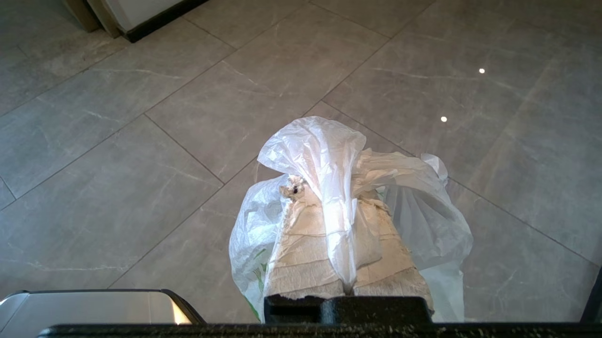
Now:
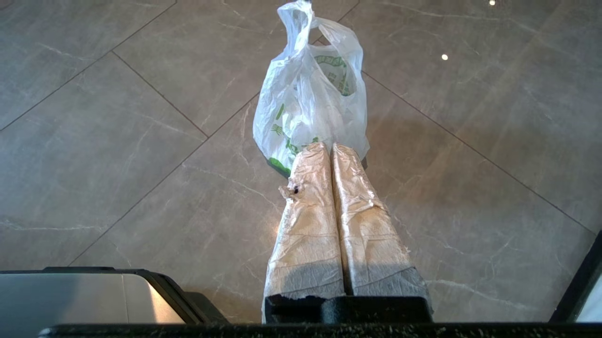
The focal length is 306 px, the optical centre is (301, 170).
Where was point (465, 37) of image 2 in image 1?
[450, 93]
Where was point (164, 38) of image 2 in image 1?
[189, 102]
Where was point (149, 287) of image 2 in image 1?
[172, 302]
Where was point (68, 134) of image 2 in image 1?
[100, 184]
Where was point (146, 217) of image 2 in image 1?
[165, 257]
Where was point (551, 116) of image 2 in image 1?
[537, 157]
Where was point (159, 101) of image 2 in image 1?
[182, 154]
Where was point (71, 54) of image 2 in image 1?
[109, 117]
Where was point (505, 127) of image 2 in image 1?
[495, 168]
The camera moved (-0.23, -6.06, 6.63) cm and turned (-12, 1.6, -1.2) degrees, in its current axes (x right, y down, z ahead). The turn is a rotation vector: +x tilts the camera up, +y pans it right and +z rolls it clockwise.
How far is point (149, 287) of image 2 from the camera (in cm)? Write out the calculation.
In image 1: (172, 302)
Lens distortion: small
Without the rotation = (172, 302) rotated by (12, -1.6, 1.2) degrees = (168, 230)
Parallax in y = 230 - 287 = -57 px
Pixels from centre = 230 - 170 = 60 px
Depth = (focal length * move down - pixels from centre * move ahead) / parallax = (306 * (-6.06) - 60 * 6.63) / (-57) = (-1854.36 - 397.8) / (-57) = -2252.16 / (-57) = 39.5 cm
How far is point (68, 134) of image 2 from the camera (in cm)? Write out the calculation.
In image 1: (100, 184)
Lens distortion: small
Without the rotation = (100, 184) rotated by (12, -1.6, 1.2) degrees = (85, 115)
Parallax in y = 115 - 134 = -19 px
Pixels from centre = 115 - 170 = -55 px
Depth = (focal length * move down - pixels from centre * move ahead) / parallax = (306 * (-6.06) - (-55) * 6.63) / (-19) = (-1854.36 - (-364.65)) / (-19) = -1489.71 / (-19) = 78.4 cm
